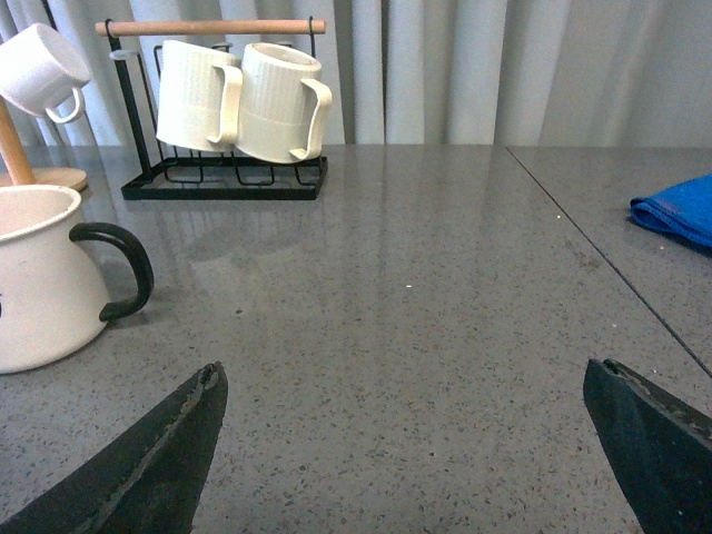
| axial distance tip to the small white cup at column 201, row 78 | 38.7 cm |
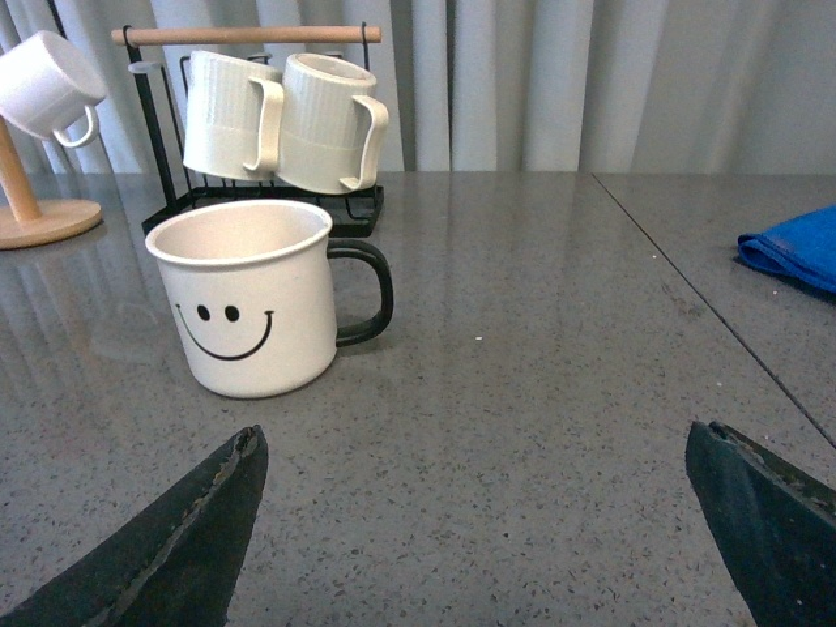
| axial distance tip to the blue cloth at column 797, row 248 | 29.7 cm |
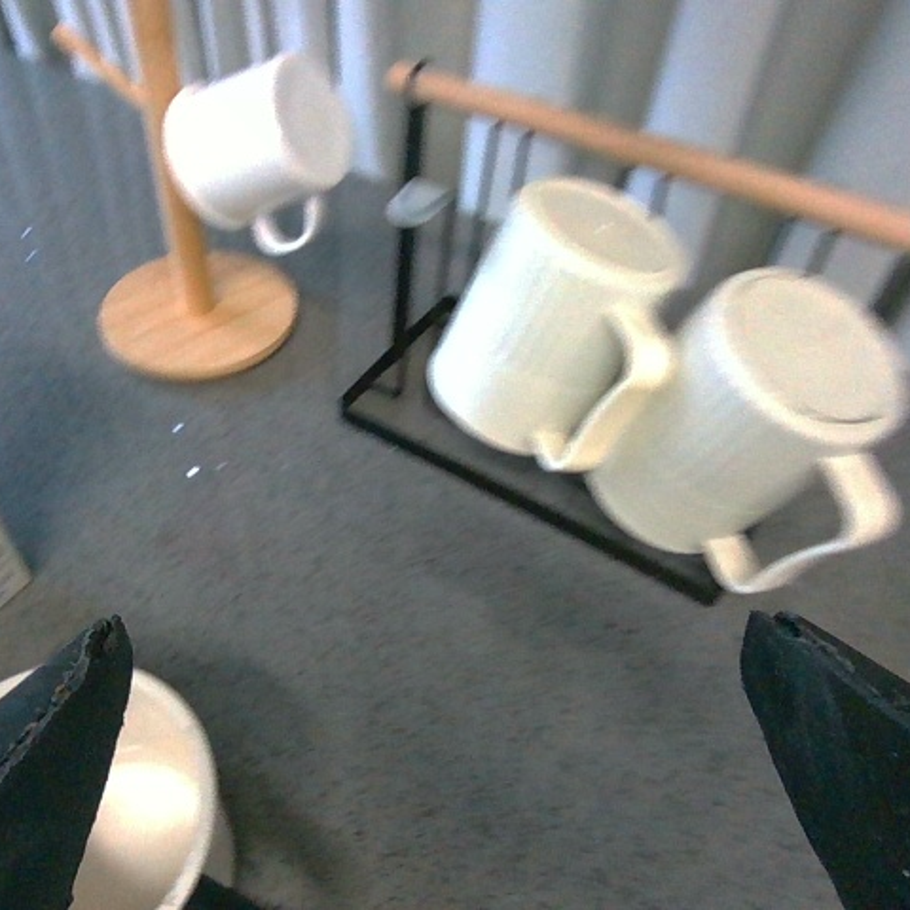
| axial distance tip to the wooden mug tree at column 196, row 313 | 40.7 cm |
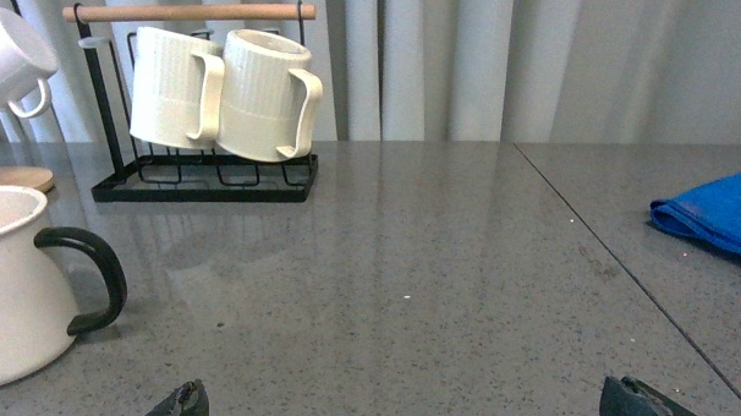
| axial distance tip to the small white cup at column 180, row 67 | 38.9 cm |
